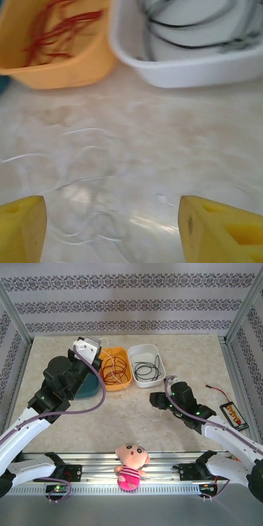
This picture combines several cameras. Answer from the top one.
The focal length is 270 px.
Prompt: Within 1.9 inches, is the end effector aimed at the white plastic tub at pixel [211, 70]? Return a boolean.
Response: False

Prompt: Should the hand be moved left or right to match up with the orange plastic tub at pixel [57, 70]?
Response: left

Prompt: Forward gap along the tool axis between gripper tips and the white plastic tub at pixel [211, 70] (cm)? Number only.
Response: 14

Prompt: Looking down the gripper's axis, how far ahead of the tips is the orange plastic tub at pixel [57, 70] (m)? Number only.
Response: 0.19

